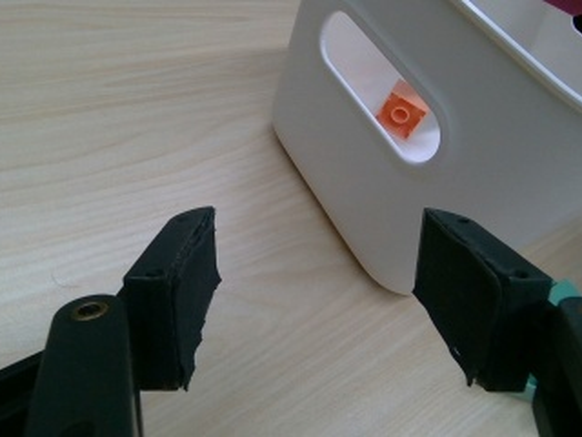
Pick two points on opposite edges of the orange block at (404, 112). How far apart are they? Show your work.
True span ≈ 3.0 cm
Edges: (388, 100), (418, 123)
Span in pixels = √((418 - 388)² + (123 - 100)²) = 38 px
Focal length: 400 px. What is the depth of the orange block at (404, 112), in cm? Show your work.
Distance from the camera = focal length × true span / span in pixels = 400 × 3.0 / 38 = 31.6 cm
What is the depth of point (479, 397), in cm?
21.6
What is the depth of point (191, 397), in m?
0.177
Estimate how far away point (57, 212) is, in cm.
20.8
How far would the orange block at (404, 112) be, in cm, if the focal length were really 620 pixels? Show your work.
Distance from the camera = focal length × true span / span in pixels = 620 × 3.0 / 38 = 48.9 cm
